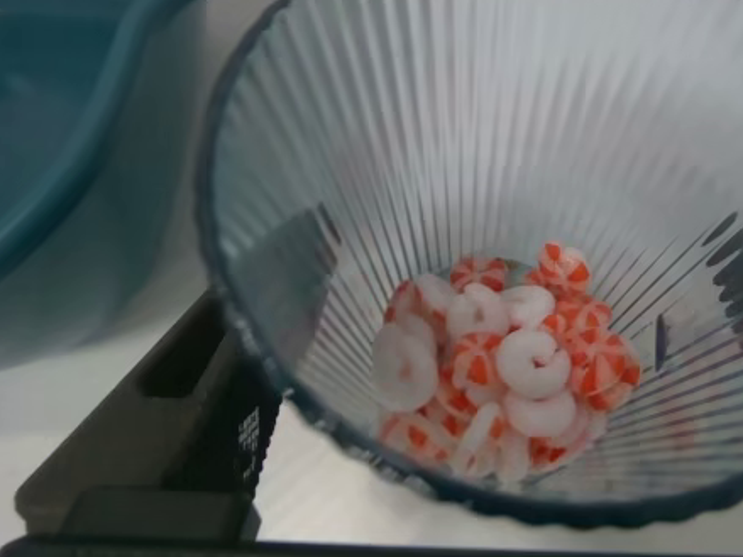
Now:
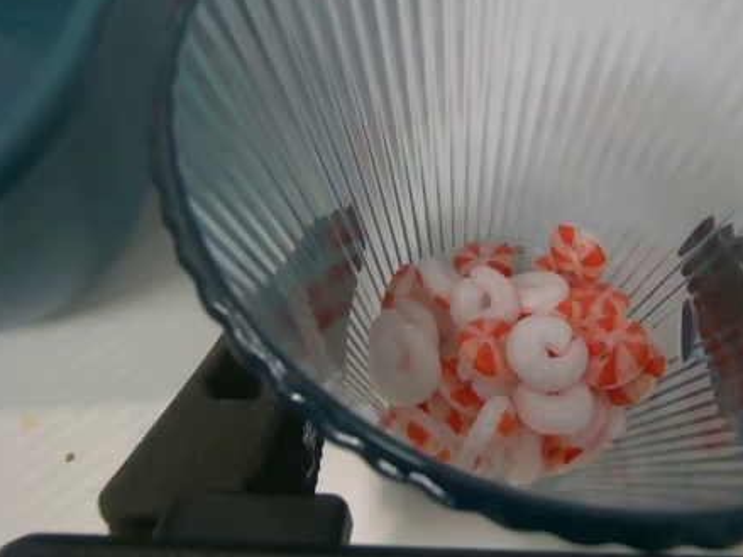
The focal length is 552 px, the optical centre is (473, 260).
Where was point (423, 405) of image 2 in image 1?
[423, 411]
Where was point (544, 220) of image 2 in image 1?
[534, 236]
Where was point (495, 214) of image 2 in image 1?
[487, 230]
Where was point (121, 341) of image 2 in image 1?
hidden
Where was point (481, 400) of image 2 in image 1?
[474, 406]
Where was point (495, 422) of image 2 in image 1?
[487, 426]
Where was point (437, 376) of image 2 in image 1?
[434, 384]
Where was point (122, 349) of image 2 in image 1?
hidden
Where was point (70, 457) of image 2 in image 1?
hidden
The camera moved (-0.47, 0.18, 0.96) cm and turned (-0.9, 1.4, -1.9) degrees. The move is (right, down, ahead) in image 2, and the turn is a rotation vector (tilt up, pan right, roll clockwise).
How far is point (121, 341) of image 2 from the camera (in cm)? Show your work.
Same point in image 1: hidden, so can't triangulate
Depth ~ 14.7 cm
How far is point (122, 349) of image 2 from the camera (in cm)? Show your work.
Same point in image 1: hidden, so can't triangulate
Depth ~ 14.6 cm
